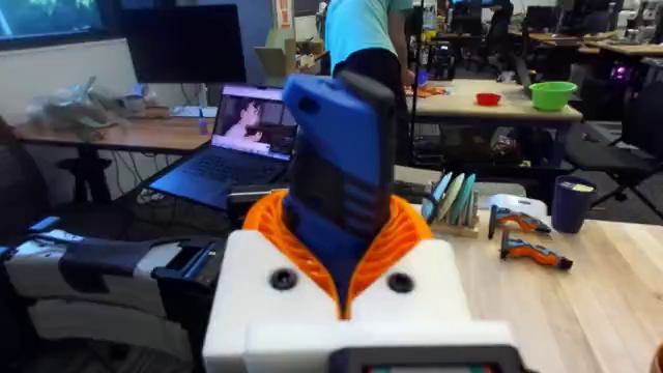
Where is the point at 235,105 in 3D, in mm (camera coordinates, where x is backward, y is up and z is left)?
(-1163, 231, 308)

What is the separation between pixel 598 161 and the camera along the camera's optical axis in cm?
267.2

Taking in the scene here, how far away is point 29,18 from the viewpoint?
2.229 m

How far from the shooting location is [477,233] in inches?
30.48

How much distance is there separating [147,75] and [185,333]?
6.504ft

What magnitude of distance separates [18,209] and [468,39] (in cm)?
525.7

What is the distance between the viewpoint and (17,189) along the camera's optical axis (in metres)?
1.591

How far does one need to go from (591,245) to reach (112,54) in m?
2.851

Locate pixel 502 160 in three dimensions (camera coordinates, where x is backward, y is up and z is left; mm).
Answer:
(-2706, 146, -1192)

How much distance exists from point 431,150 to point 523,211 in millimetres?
2331

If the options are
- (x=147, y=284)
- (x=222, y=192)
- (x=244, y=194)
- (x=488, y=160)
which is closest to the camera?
(x=244, y=194)

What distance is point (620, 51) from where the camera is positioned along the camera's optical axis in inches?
165.56

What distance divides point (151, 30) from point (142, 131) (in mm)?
544

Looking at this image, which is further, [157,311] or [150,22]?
[150,22]

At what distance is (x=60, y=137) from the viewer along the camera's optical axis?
1735 millimetres

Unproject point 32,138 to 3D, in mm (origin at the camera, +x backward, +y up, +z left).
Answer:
(-1736, 194, 1392)

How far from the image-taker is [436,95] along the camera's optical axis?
2406mm

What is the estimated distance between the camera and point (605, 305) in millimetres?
598

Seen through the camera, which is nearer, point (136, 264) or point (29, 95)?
point (136, 264)

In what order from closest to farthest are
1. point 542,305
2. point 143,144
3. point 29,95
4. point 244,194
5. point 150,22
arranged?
point 244,194 < point 542,305 < point 143,144 < point 150,22 < point 29,95

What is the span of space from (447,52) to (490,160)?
1442 millimetres

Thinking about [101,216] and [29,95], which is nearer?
[101,216]

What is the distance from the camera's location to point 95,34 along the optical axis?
2.428m
